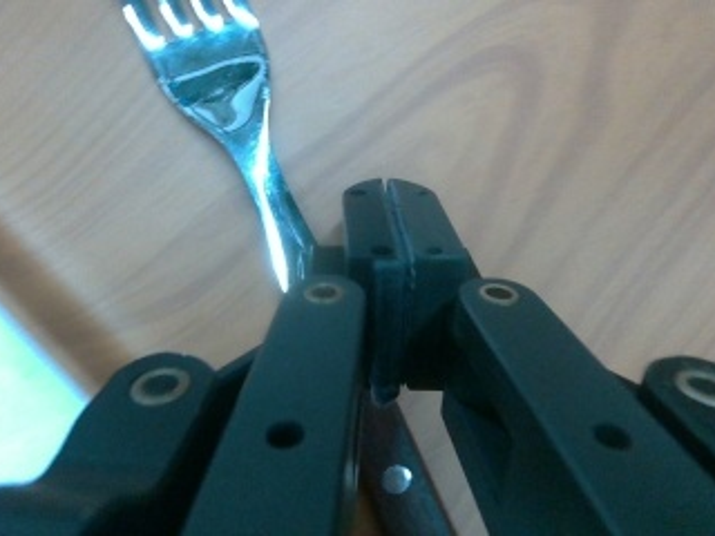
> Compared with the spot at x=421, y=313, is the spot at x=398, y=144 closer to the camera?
No.
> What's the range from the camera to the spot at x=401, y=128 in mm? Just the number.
111
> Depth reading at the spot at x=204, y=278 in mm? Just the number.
103
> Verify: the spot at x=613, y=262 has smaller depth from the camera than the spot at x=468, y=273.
No.
